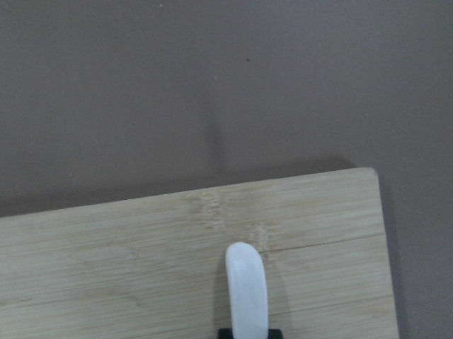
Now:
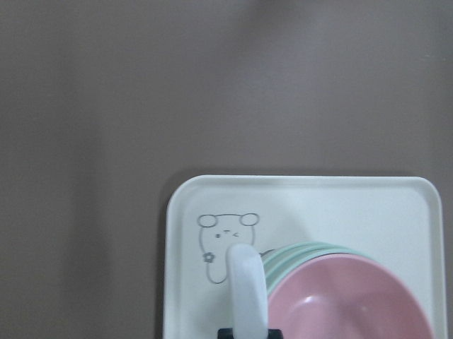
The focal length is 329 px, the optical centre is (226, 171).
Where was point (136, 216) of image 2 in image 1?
out of view
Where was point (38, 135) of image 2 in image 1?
out of view
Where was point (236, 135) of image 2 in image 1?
out of view
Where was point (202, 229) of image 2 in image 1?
out of view
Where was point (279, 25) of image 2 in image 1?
out of view
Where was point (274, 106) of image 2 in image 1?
out of view
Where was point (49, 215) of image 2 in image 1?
out of view
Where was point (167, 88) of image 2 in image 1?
out of view
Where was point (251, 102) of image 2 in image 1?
out of view
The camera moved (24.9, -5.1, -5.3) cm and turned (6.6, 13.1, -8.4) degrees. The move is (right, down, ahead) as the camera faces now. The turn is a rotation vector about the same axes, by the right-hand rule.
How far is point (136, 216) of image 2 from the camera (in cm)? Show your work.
Match in image 1: out of view, so can't triangulate
Estimated depth ≈ 28.9 cm
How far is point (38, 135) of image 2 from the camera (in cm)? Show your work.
Match in image 1: out of view, so can't triangulate
Estimated depth ≈ 27.3 cm
